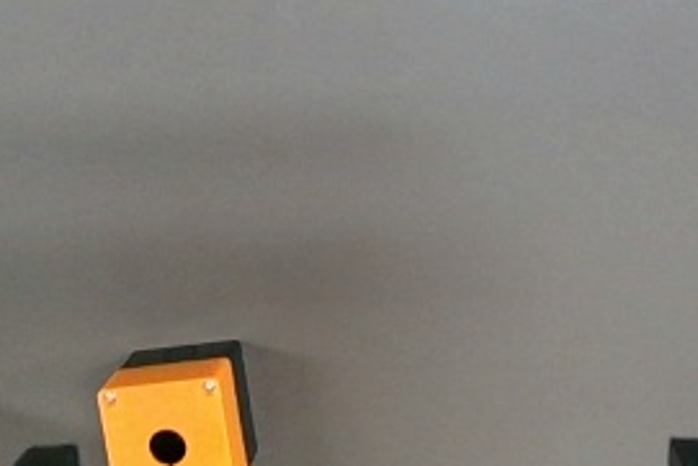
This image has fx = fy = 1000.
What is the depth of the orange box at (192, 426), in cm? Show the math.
True span ≈ 8.6 cm
Endpoints: (103, 440), (251, 418)
Span in the image = sqrt((251 - 103)^2 + (440 - 418)^2) = 150 px
Distance from the camera = focal length * true span / span in the image = 1000 * 8.6 / 150 = 57.3 cm
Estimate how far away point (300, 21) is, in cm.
61.0
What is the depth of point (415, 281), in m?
0.627
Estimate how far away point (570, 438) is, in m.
0.638
